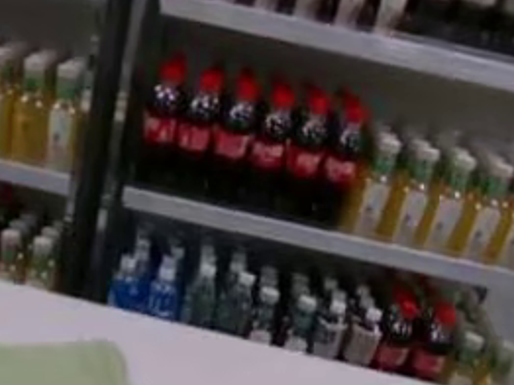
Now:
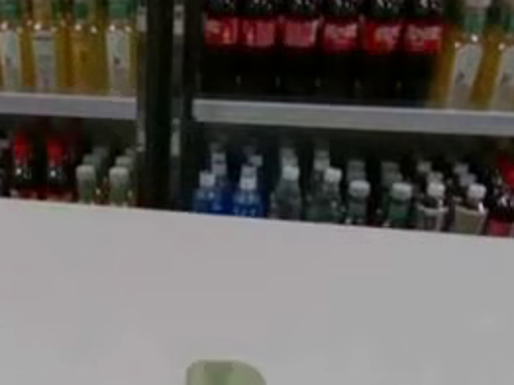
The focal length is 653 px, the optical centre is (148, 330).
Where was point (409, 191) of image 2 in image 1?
[313, 305]
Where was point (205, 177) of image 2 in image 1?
[126, 260]
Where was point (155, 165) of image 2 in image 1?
[81, 237]
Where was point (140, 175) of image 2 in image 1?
[64, 246]
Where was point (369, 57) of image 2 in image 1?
[291, 178]
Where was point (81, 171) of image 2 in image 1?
[6, 235]
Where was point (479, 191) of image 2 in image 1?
[376, 314]
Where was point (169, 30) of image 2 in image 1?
[111, 116]
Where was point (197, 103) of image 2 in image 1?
[127, 190]
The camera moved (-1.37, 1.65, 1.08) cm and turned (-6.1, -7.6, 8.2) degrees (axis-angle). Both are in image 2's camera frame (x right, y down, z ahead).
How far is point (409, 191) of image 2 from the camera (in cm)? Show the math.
In image 1: (313, 305)
Lens distortion: small
With the camera's turn undone = (313, 305) rotated by (6.1, 7.6, -8.2) degrees = (401, 201)
Parallax in y = 201 - 191 = 10 px
Pixels from centre = 201 - 330 = -129 px
Depth = (focal length × move down - pixels from centre × move ahead) / parallax = (653 × 1.65 - (-129) × 1.08) / 10 = (1077.45 - (-139.32)) / 10 = 1216.77 / 10 = 121.7 cm
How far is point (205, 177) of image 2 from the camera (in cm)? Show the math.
In image 1: (126, 260)
Lens distortion: small
With the camera's turn undone = (126, 260) rotated by (6.1, 7.6, -8.2) degrees = (198, 186)
Parallax in y = 186 - 177 = 9 px, too small to triangulate
Depth ≈ 131.3 cm
